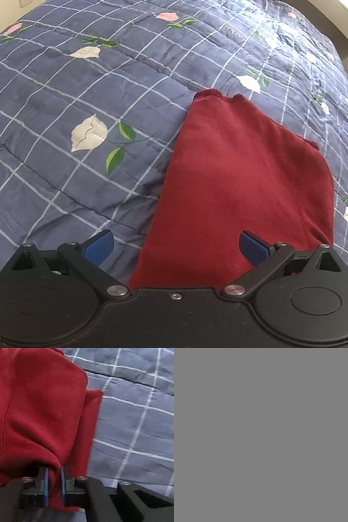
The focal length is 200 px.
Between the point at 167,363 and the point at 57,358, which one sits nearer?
the point at 57,358

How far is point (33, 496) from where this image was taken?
8.7cm

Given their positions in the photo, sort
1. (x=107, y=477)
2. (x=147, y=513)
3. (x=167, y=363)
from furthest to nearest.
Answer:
(x=167, y=363), (x=107, y=477), (x=147, y=513)

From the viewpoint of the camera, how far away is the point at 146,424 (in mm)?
268

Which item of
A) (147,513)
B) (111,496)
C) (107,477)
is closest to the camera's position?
(147,513)

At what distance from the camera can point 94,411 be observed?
0.802ft

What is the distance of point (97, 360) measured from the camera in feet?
1.026

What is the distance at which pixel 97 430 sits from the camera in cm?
26.3

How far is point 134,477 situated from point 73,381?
0.453 feet

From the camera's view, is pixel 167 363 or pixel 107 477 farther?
pixel 167 363

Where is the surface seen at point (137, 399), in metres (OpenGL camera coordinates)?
(0.074, 0.051, -0.284)

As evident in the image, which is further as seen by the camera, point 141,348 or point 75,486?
point 141,348

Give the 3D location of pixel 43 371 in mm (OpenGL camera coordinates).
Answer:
(-54, 81, -241)

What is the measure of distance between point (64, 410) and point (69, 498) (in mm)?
135

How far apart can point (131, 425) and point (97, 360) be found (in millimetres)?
125

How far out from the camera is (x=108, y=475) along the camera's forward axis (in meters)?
0.241

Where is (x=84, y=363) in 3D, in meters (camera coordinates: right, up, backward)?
(-0.001, 0.114, -0.309)

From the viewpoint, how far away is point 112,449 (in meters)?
0.254

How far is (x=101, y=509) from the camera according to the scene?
0.231 feet

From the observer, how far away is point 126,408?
0.909ft

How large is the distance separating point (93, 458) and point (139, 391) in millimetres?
123

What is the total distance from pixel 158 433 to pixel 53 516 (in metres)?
0.172

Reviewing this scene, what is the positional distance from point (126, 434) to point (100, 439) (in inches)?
1.42
